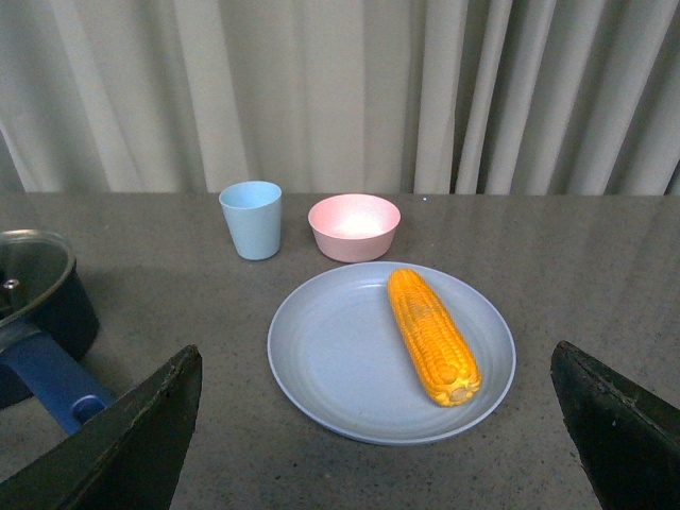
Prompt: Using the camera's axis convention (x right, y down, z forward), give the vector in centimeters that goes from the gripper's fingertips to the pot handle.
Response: (-18.0, 6.4, 16.8)

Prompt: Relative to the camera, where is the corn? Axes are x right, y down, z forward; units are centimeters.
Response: (8.4, 8.2, 33.9)

